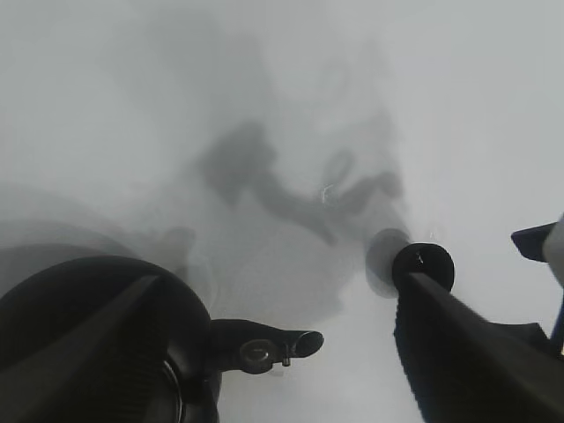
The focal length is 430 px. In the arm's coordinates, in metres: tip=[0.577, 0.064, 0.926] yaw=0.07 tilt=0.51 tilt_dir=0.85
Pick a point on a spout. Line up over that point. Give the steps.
Spout: pixel (245, 345)
Spot straight below the gripper: (168, 231)
Error right in the picture ≈ 0.036 m
Error up in the picture ≈ -0.062 m
Picture right, in the arm's axes = (cos(yaw), sin(yaw)) = (cos(0.07), sin(0.07)) = (0.998, 0.070)
Picture up, in the arm's axes = (-sin(yaw), cos(yaw)) = (-0.070, 0.998)
Move = error right × picture right + error up × picture up = 0.036 × (0.998, 0.070) + (-0.062) × (-0.070, 0.998) = (0.040, -0.059) m
Target = tip + move = (0.577, 0.064) + (0.040, -0.059) = (0.617, 0.005) m
Length of the move = √(0.040² + (-0.059)²) = 0.071 m
Already lined up (within 0.02 m)? 0.071 ≥ 0.02, so no
